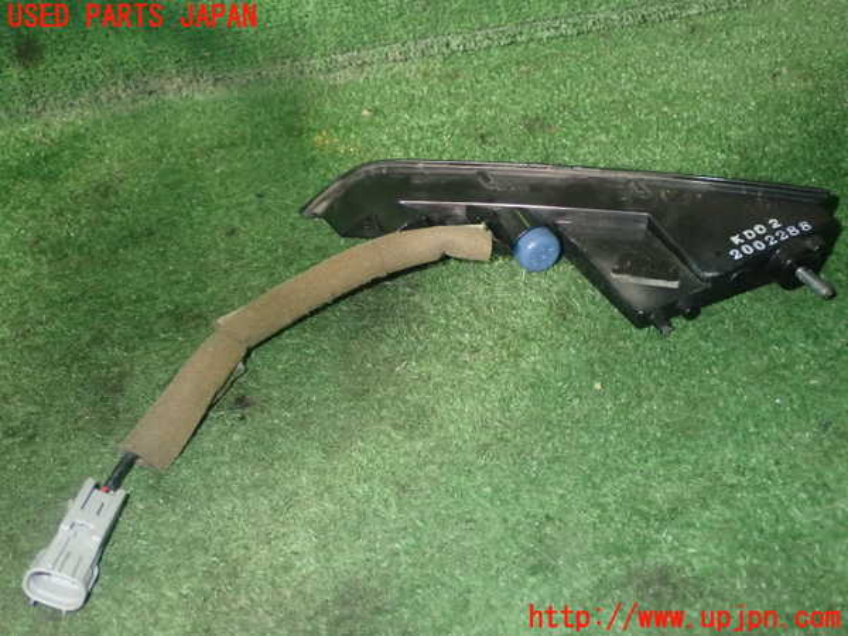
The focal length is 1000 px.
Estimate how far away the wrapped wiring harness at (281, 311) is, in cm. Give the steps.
Edge pixels: (125, 451), (482, 224)
Physical span ≈ 22.1 cm
Span in the image = √((482 − 125)² + (451 − 224)²) = 423 px
Distance from the camera = focal length × physical span / span in the image = 1000 × 22.1 / 423 = 52.2 cm
